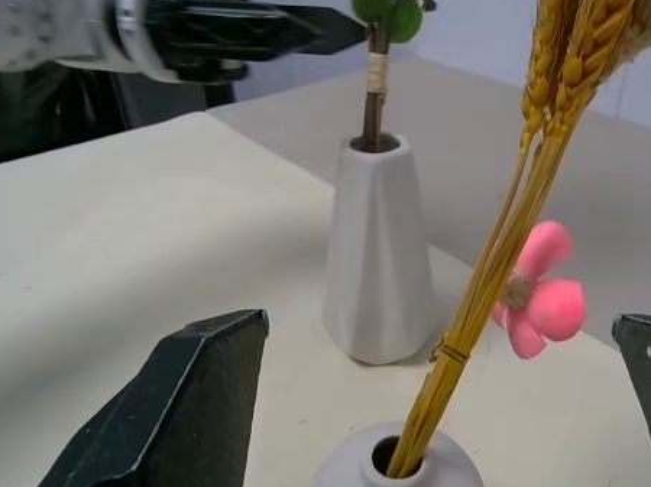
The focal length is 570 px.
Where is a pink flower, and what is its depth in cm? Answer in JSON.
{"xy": [538, 308], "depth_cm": 18.5}
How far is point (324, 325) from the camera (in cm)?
40.3
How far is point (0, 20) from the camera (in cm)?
28.9
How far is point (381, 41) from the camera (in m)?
0.28
